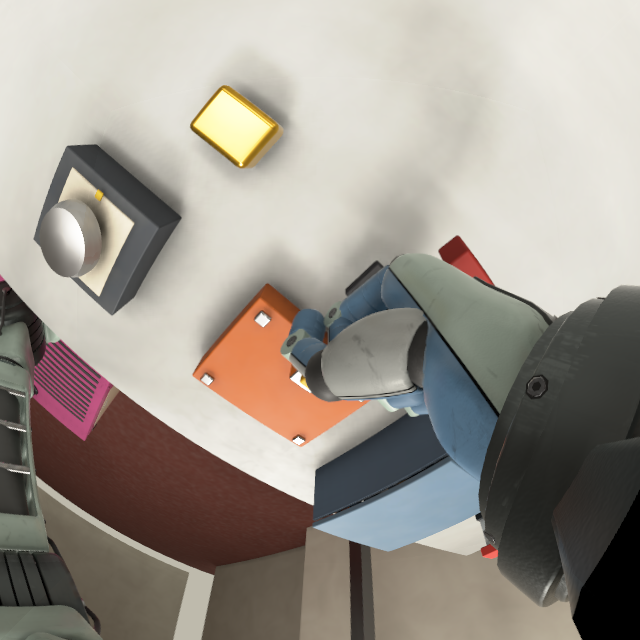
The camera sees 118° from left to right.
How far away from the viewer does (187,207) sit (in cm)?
24.9

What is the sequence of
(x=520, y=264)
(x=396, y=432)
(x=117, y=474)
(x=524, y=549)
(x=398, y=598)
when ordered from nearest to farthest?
(x=524, y=549) → (x=520, y=264) → (x=396, y=432) → (x=398, y=598) → (x=117, y=474)

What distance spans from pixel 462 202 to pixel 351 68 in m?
0.149

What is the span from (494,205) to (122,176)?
1.103 ft

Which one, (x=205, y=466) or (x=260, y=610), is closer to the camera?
(x=205, y=466)

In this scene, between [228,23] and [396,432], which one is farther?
[396,432]

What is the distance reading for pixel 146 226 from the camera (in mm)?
213

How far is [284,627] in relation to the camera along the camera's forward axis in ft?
5.685

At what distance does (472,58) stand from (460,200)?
5.34 inches

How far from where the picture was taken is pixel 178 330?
1.016 ft

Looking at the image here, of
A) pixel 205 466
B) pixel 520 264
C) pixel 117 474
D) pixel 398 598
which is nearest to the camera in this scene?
pixel 520 264

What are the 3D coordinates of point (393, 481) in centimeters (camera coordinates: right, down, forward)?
(7.9, 17.3, 29.5)

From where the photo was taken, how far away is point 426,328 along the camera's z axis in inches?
3.00

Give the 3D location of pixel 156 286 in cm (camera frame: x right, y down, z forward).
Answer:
(-16.7, -3.4, 28.6)

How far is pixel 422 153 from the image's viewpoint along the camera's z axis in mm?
222

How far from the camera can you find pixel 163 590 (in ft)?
9.738

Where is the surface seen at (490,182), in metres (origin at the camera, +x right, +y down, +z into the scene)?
(0.152, -0.123, 0.229)

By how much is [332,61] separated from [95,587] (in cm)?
539.8

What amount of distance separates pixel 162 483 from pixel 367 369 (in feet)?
8.585

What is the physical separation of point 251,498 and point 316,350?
7.635 ft

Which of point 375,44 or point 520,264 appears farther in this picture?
point 520,264

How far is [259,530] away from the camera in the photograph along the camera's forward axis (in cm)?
227.5

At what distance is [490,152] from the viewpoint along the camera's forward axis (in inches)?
8.49
